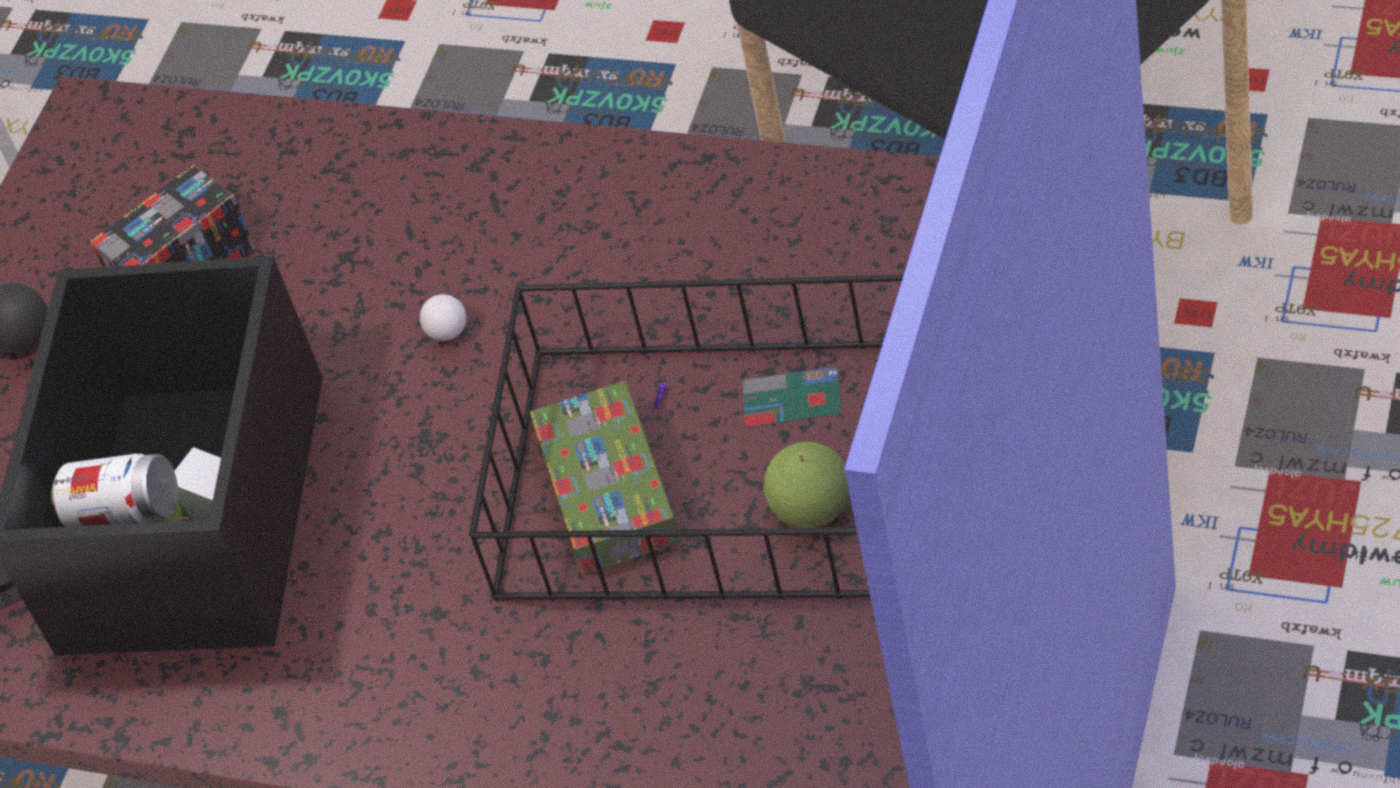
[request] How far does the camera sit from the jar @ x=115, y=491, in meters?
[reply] about 2.54 metres
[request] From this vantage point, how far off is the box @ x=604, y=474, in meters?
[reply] about 2.59 metres
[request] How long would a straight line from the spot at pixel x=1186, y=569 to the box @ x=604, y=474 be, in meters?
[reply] about 0.95 metres
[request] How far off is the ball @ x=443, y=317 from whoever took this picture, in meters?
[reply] about 2.74 metres
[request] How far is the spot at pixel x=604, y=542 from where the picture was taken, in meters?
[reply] about 2.55 metres
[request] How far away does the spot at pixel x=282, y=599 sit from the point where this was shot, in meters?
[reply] about 2.61 metres
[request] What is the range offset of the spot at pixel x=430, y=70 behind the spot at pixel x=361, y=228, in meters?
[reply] about 1.12 metres
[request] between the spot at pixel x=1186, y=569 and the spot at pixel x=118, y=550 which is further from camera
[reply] the spot at pixel x=1186, y=569
